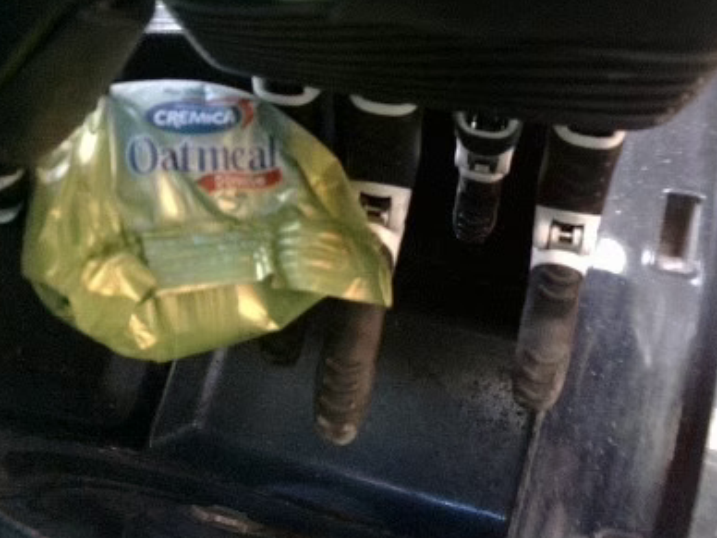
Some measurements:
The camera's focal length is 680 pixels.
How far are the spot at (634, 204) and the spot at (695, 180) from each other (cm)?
around 1.9 centimetres
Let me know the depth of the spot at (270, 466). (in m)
around 0.477 metres
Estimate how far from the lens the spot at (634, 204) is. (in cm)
around 17.4 centimetres
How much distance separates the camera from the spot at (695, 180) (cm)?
around 16.9 centimetres
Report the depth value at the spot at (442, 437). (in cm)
around 44.7 centimetres
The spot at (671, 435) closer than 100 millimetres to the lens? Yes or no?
no
